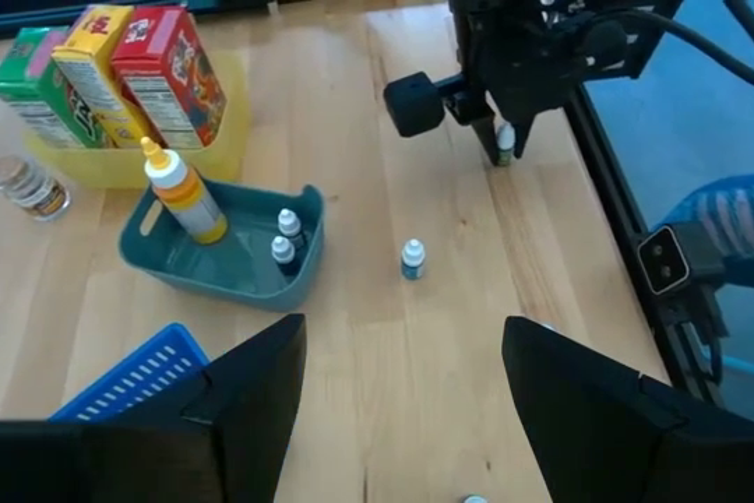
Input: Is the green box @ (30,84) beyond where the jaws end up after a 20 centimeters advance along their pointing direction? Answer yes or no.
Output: Yes.
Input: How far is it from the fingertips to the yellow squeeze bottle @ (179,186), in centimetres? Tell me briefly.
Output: Close to 28.9 centimeters.
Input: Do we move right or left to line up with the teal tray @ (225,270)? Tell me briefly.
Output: The answer is left.
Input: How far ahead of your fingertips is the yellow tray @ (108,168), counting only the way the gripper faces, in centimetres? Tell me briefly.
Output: Estimated 32.5 centimeters.
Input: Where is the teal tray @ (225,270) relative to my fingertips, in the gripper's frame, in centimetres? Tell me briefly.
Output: Go 13.2 centimeters left, 9.3 centimeters down and 27.5 centimeters forward.
